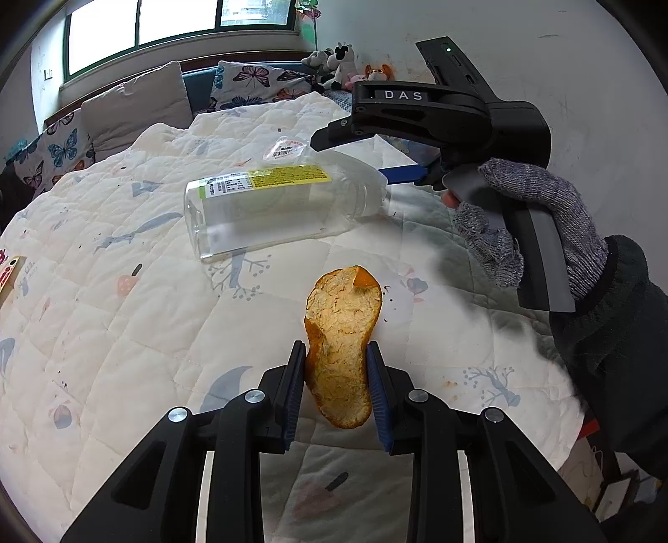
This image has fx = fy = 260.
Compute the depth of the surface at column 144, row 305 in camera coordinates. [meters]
0.155
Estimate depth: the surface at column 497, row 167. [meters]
0.123
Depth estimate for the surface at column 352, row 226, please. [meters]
0.238
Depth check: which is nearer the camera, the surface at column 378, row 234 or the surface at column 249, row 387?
surface at column 249, row 387
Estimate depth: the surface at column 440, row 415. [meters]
0.065
